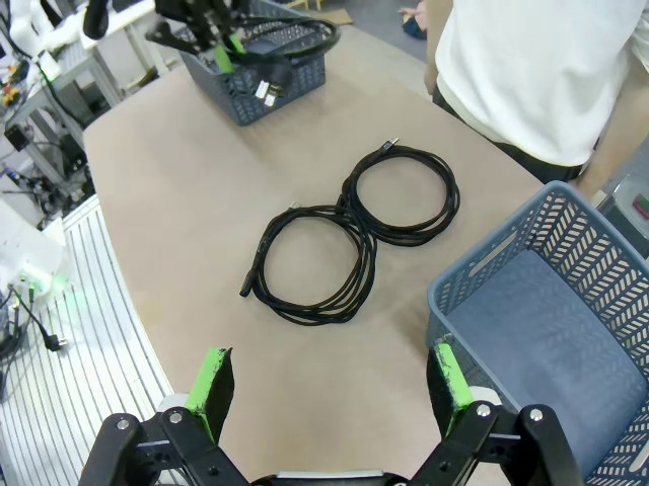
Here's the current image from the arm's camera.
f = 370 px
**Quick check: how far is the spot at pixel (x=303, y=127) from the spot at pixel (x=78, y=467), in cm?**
76.8 centimeters

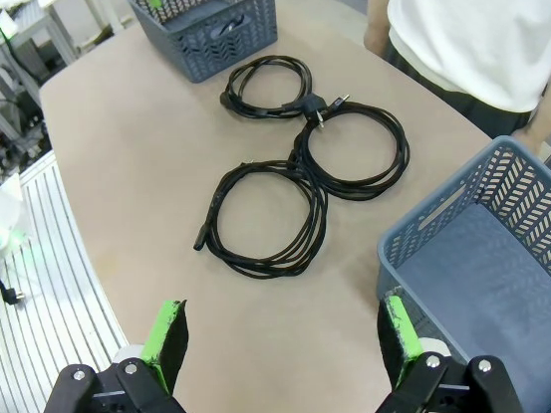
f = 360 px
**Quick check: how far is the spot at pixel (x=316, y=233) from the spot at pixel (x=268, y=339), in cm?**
14.6 centimeters

